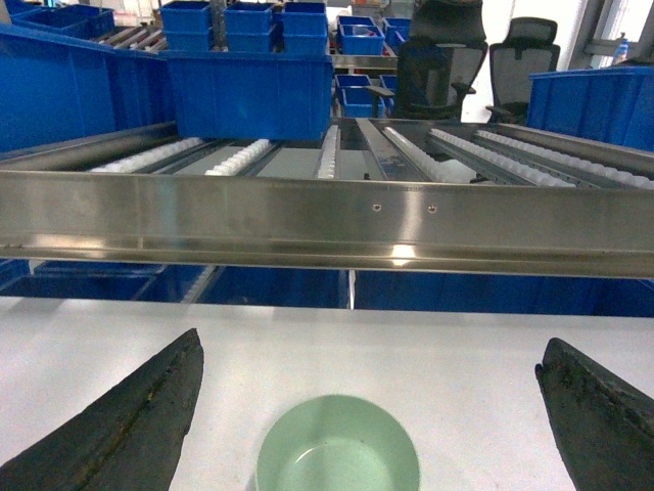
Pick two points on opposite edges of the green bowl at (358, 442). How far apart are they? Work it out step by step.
Real size ≈ 11.8 cm
Edge pixels: (263, 442), (412, 442)
Size in the image = 412 - 263 = 149 px
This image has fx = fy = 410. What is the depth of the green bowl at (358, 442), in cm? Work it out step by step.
Distance from the camera = focal length × real size / size in the image = 410 × 11.8 / 149 = 32.5 cm
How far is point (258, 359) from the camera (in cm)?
44.8
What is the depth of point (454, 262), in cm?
45.7
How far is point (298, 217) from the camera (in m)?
0.432
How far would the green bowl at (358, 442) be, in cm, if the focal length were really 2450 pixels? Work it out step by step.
Distance from the camera = focal length × real size / size in the image = 2450 × 11.8 / 149 = 194.0 cm
